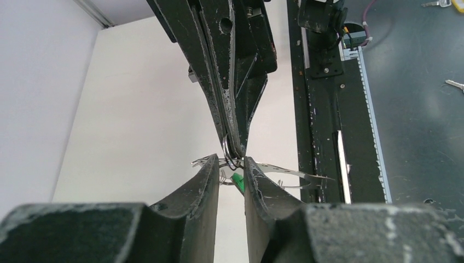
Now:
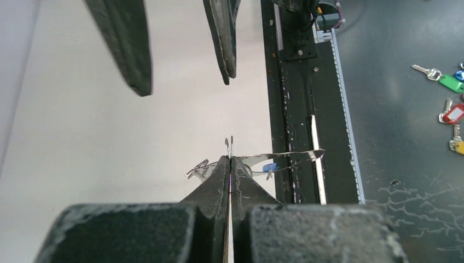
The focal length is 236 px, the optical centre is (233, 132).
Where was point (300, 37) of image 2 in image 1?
[326, 56]
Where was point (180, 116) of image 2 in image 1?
[211, 131]
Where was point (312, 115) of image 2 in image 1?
[339, 131]
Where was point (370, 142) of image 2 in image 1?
[399, 158]
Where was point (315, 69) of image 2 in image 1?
[342, 86]
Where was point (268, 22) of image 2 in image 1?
[296, 42]
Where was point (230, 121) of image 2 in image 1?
[257, 136]
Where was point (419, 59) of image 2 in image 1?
[454, 74]
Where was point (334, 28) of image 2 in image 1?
[360, 46]
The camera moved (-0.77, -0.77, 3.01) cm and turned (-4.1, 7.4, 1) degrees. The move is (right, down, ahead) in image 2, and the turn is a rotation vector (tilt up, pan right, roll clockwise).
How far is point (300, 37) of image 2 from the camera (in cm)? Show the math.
In image 1: (326, 56)
Lens distortion: small
Without the rotation = (326, 56) rotated by (4.1, -7.4, -1) degrees = (293, 39)
Shift in x = 293 − 300 = -7 px, too small to triangulate
Depth by eye ≈ 54.1 cm
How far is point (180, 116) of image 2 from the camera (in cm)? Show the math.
In image 1: (211, 131)
Lens distortion: small
Without the rotation = (211, 131) rotated by (4.1, -7.4, -1) degrees = (179, 115)
Shift in x = 179 − 180 = -1 px, too small to triangulate
Depth by eye ≈ 55.8 cm
